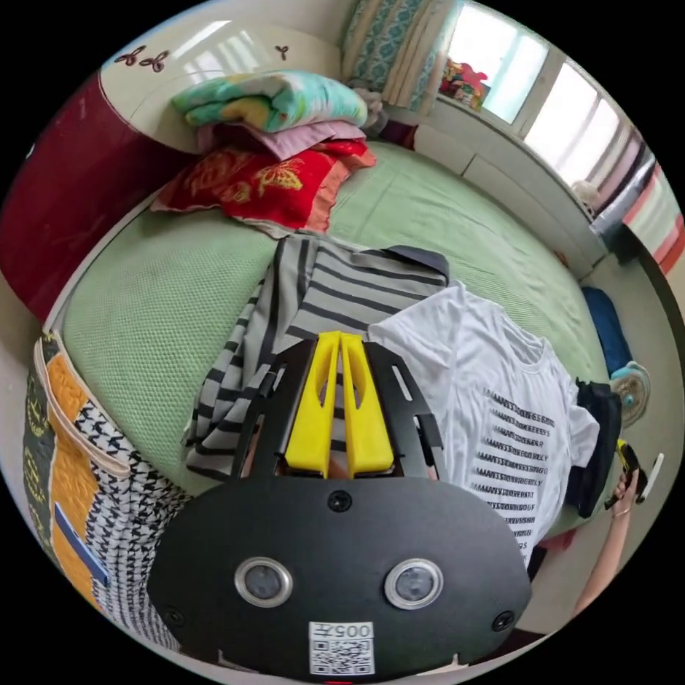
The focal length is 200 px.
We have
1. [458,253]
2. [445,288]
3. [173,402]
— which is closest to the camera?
[173,402]

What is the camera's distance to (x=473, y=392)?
324mm

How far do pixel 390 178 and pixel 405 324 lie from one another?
751mm

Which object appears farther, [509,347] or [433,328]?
[509,347]

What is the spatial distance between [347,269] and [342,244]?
0.076 metres

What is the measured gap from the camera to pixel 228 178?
34.3cm

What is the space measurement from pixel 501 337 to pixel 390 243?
349mm

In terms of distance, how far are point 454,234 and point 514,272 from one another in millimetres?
282

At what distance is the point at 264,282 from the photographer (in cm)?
28.8

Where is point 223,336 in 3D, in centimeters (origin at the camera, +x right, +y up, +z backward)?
(-18.0, 1.0, -27.8)

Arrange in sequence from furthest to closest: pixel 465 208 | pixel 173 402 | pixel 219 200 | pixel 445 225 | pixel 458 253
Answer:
pixel 465 208 > pixel 445 225 > pixel 458 253 > pixel 219 200 > pixel 173 402

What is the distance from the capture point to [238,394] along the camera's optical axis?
196 millimetres

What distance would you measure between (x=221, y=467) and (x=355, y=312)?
0.854 ft

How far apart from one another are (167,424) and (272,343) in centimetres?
20.4

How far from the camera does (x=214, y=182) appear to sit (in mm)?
348

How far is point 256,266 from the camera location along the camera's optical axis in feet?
1.128

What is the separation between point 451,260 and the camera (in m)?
0.470

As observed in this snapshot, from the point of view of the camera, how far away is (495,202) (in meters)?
0.989

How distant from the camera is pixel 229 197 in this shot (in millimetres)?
359

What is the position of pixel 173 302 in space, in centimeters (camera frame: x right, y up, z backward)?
(-29.4, 7.2, -27.9)

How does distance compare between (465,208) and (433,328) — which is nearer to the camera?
(433,328)

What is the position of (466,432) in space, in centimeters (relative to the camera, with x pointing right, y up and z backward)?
(21.7, -15.7, -29.8)

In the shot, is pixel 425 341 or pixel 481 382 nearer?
pixel 425 341
